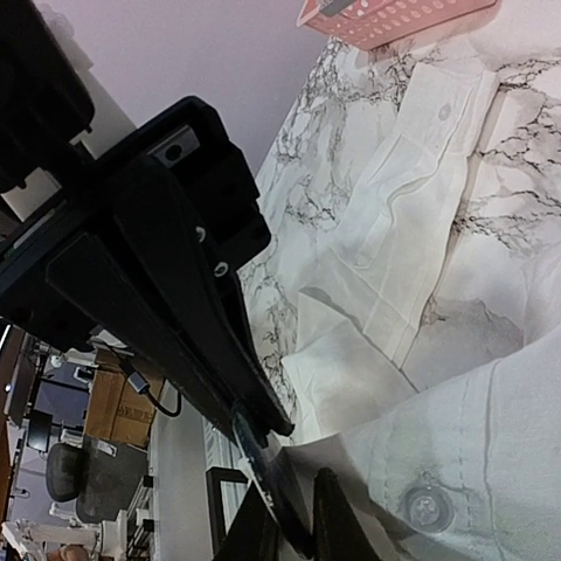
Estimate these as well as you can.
Q: Along the gripper's pointing direction, how far is the fingertip plane from the pink basket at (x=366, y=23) in millimetres?
A: 324
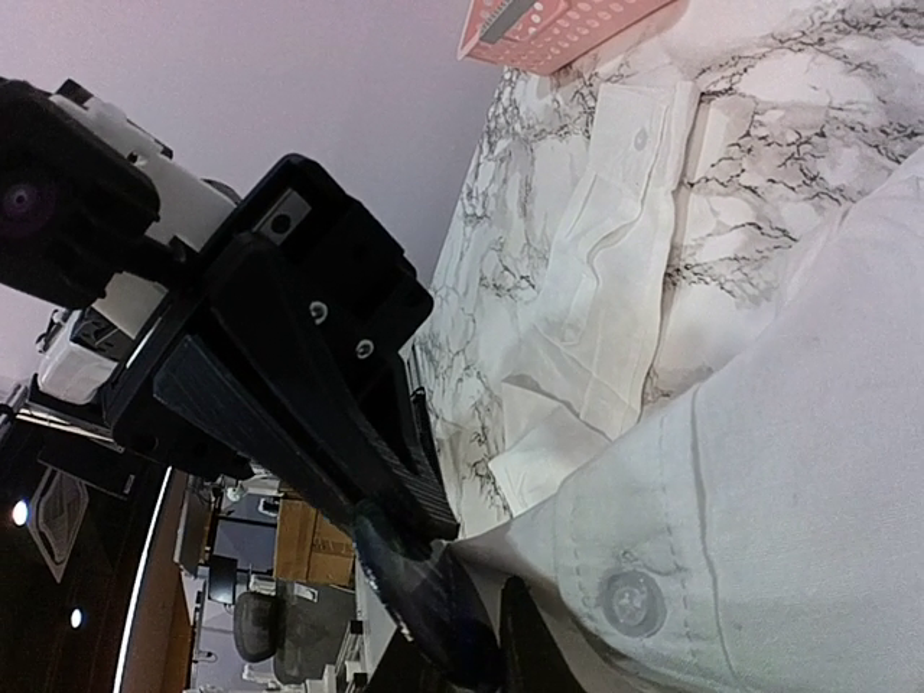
Q: Along the gripper's pointing direction, how far is the fingertip plane from the pink basket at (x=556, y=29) in millimetres?
A: 301
